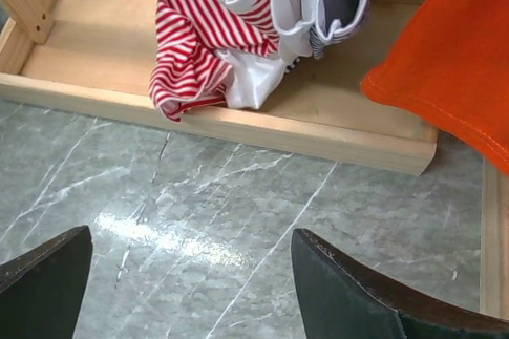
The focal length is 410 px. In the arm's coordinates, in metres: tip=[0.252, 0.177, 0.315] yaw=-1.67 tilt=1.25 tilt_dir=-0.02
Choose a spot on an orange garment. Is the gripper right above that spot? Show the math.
Orange garment: at (454, 68)
Where the gripper would land: (273, 307)
Offset right in the picture ≈ 0.144 m
Offset up in the picture ≈ 0.131 m
Picture right, in the arm's axes = (cos(yaw), sin(yaw)) = (cos(-1.67), sin(-1.67)) = (-0.099, -0.995)
Picture up, in the arm's axes = (-sin(yaw), cos(yaw)) = (0.995, -0.099)
Move = offset right × picture right + offset up × picture up = 0.144 × (-0.099, -0.995) + 0.131 × (0.995, -0.099) = (0.116, -0.156) m
Goal = tip + move = (0.252, 0.177) + (0.116, -0.156) = (0.368, 0.021) m
Length of the move = √(0.116² + (-0.156)²) = 0.194 m
Lined up (within 0.02 m)? 0.194 ≥ 0.02, so no
